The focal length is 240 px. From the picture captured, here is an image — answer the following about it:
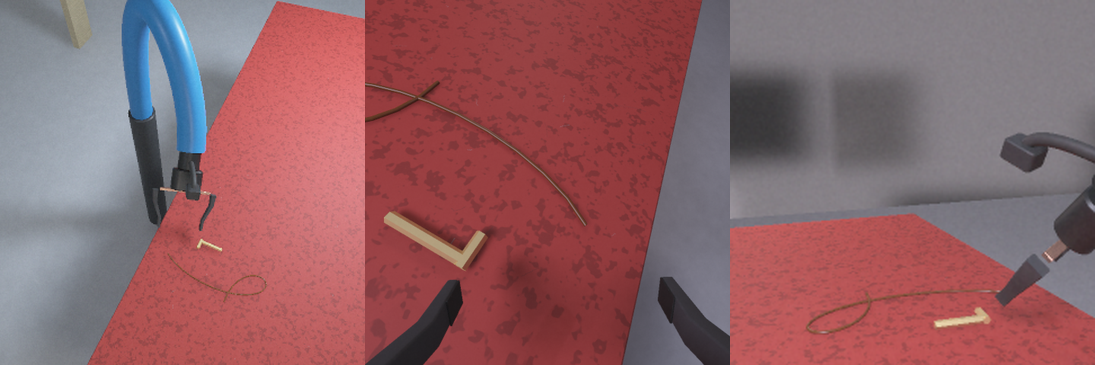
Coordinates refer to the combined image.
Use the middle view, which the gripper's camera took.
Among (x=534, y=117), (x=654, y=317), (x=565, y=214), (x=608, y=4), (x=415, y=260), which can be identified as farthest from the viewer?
(x=654, y=317)

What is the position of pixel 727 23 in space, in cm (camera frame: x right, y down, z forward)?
(155.0, -136.3, 202.9)

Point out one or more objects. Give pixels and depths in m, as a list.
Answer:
- hex key [436,242]: 0.160 m

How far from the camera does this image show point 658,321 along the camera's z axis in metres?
0.818

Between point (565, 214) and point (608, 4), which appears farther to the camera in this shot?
point (608, 4)

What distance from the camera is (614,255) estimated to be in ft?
0.616

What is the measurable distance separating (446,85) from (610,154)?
0.170m

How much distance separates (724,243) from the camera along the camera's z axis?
3.323 feet

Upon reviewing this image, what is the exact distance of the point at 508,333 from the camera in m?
0.152

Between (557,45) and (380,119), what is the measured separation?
0.211 m

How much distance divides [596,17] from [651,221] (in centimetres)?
30.2

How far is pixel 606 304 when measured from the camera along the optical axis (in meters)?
0.170

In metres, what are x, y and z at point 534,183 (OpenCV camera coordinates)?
(-0.010, 0.000, 0.203)

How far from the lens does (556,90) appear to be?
0.260 metres

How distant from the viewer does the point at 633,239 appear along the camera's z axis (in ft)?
0.647

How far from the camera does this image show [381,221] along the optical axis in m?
0.167

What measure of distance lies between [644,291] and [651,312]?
6.8cm

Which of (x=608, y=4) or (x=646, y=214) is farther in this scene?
(x=608, y=4)
